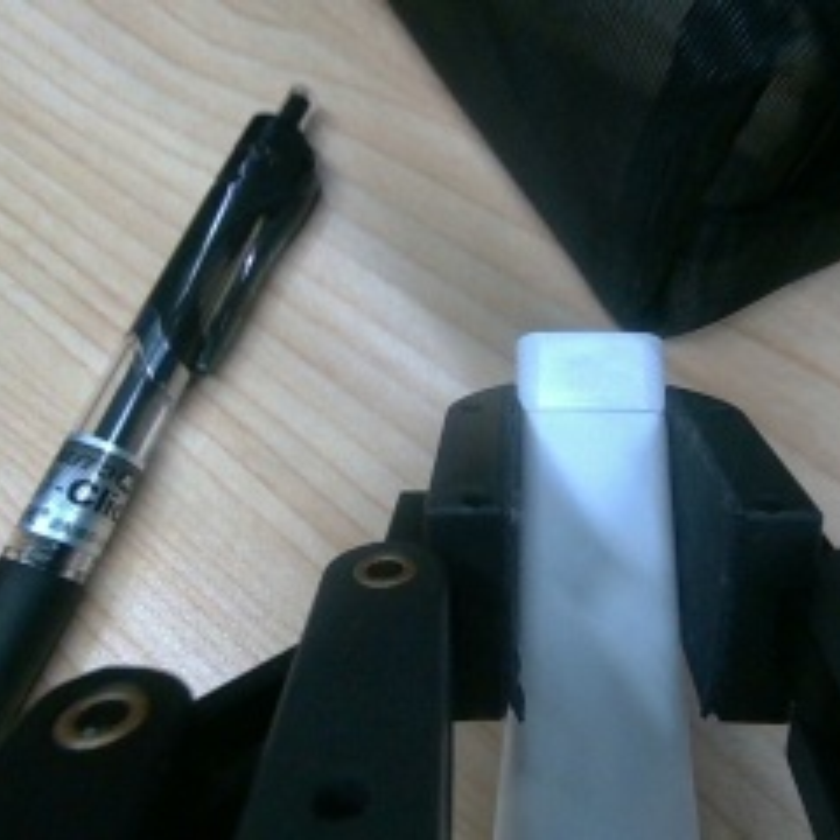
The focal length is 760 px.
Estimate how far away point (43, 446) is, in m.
0.121
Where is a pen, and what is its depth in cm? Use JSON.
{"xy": [264, 190], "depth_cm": 13.2}
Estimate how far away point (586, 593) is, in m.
0.089
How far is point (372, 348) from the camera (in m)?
0.129
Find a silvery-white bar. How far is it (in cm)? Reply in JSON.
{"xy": [600, 782], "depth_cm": 8.1}
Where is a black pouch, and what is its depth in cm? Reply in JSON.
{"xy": [708, 131], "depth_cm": 8.9}
